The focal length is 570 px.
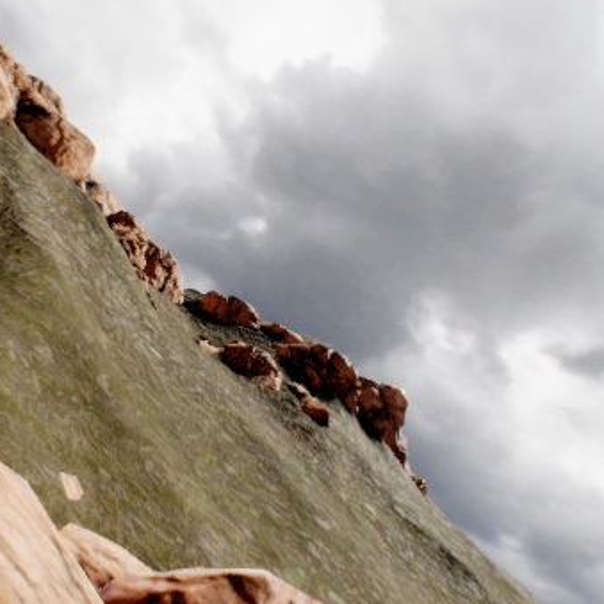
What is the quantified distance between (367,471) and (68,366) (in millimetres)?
36577

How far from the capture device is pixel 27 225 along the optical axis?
31035 mm

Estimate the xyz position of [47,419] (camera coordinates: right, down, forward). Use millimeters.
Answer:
(-8504, 3865, 18148)

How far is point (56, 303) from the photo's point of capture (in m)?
25.1

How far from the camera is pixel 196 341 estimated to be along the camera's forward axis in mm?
53999

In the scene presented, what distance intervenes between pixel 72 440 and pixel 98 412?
290cm

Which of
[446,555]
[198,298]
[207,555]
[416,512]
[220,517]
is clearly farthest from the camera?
[198,298]

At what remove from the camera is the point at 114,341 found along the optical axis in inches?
1208

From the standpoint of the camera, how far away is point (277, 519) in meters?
28.2

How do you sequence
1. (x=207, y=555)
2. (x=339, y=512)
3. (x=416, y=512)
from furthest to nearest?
(x=416, y=512) > (x=339, y=512) > (x=207, y=555)

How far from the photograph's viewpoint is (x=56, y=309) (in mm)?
24751

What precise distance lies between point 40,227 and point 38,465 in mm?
21275

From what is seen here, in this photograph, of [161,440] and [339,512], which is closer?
[161,440]

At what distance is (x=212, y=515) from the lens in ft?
74.7

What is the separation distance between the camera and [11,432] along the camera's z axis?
1556cm

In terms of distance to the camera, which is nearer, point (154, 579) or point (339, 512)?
point (154, 579)

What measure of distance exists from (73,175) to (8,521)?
191 feet

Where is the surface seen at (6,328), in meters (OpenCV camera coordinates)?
(-11.24, 1.00, 20.27)

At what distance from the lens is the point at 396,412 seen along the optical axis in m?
72.9

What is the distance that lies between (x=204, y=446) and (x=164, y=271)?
3537 centimetres

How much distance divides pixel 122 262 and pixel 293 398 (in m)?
20.4

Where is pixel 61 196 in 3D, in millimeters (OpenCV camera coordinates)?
(-20456, -8930, 45228)

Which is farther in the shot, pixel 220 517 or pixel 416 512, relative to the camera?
pixel 416 512
